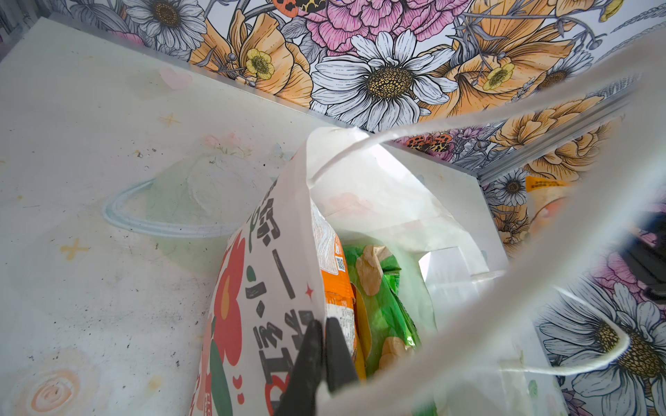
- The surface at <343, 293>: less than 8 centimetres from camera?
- no
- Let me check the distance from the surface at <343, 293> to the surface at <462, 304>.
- From the surface at <343, 293> to the surface at <462, 304> it is 11.4 centimetres.
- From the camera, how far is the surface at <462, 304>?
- Along the camera's viewing axis, the surface at <462, 304> is 20.9 centimetres out.
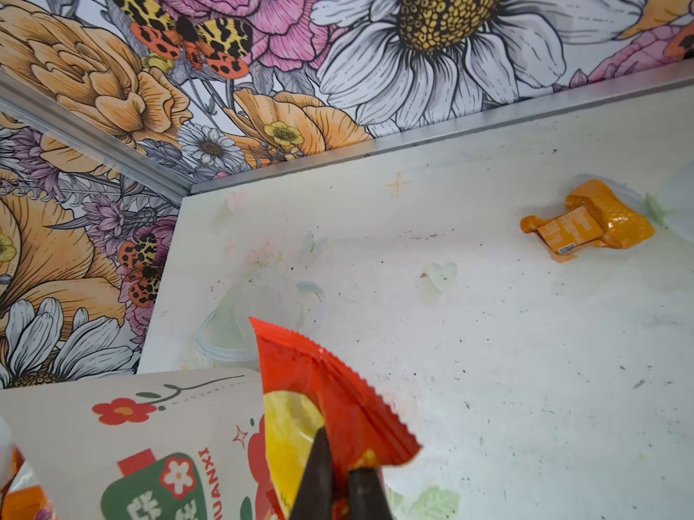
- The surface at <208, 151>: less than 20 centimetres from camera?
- no
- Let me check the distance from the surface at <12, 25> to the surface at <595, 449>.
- From the surface at <12, 25> to the surface at <595, 449> it is 77.0 centimetres.
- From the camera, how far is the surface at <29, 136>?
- Along the camera's viewing axis, the surface at <29, 136> is 49.4 centimetres out.
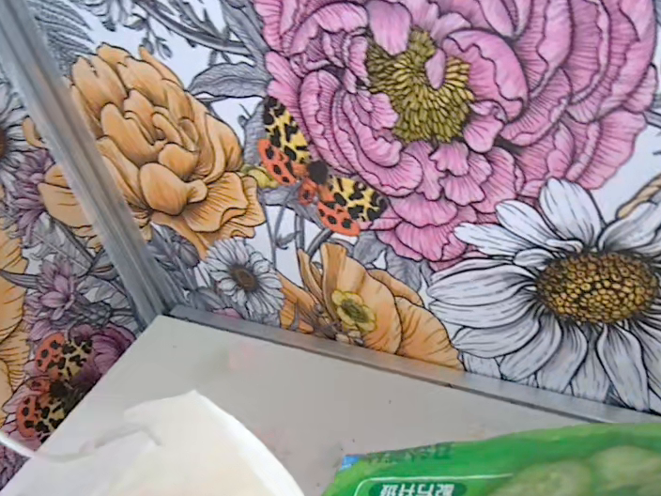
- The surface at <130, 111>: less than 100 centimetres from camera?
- yes
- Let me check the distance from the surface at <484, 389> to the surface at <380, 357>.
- From the surface at <484, 389> to the surface at <380, 357> it is 13.7 centimetres.
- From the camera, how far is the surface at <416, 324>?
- Along the camera's viewing axis, the surface at <416, 324> is 72.9 centimetres out.
